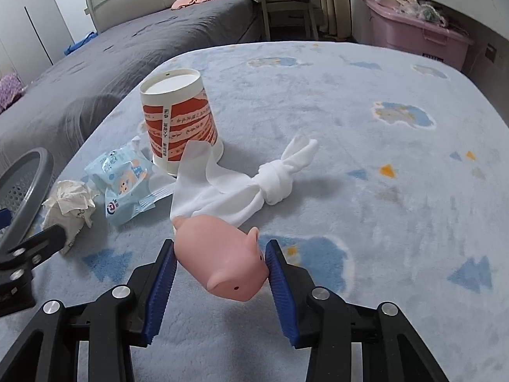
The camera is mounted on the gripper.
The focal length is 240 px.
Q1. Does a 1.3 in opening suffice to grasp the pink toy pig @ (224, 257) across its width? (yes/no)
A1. No

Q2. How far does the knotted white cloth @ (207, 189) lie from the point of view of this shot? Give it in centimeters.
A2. 18.8

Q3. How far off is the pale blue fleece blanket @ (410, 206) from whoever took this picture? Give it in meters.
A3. 0.146

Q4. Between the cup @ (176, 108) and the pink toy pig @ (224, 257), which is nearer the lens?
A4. pink toy pig

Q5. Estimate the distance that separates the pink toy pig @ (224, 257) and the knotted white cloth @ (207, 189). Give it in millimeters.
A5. 92

